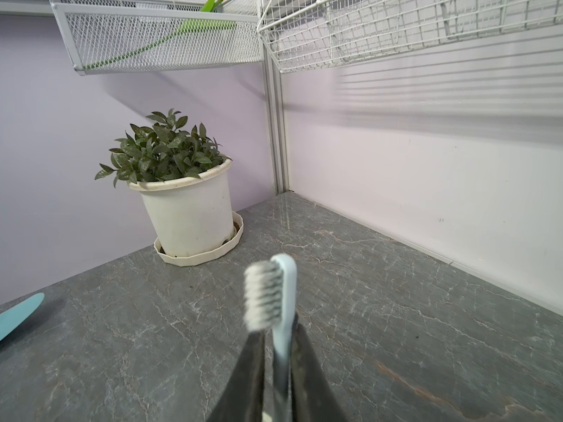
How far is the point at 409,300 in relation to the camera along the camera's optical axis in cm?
30.1

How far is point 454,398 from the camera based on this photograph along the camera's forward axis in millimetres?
210

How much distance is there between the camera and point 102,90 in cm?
39.6

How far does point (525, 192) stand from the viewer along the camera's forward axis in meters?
0.275

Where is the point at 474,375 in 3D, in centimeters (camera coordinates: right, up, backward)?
(17.5, -13.9, -22.4)

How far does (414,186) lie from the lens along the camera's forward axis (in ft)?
1.231

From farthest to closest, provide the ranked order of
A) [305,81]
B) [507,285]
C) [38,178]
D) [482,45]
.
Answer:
1. [305,81]
2. [38,178]
3. [507,285]
4. [482,45]

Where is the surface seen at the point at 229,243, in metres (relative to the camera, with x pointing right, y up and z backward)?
(-0.091, -0.054, -0.417)

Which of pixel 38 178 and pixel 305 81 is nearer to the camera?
pixel 38 178

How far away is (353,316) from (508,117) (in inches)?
10.76

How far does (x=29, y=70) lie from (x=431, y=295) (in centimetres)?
64.2

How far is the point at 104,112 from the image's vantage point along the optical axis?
1.331 ft

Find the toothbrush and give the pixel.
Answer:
(283,282)

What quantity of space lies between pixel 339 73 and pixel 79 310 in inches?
21.53

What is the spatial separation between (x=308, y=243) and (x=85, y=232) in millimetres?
414

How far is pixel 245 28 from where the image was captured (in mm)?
385

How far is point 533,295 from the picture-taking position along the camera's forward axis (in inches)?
11.61

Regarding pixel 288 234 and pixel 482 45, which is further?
pixel 288 234
